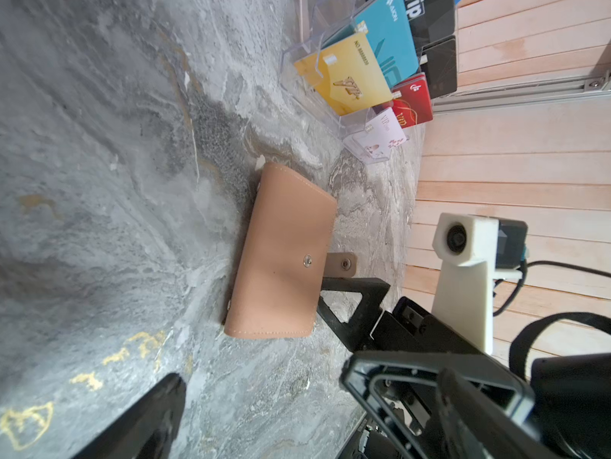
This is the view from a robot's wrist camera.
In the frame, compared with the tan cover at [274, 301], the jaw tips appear lower.
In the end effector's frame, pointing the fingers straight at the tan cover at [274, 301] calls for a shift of 2.1 centimeters to the left and 2.9 centimeters down.
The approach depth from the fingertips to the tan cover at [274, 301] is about 7.8 centimeters.
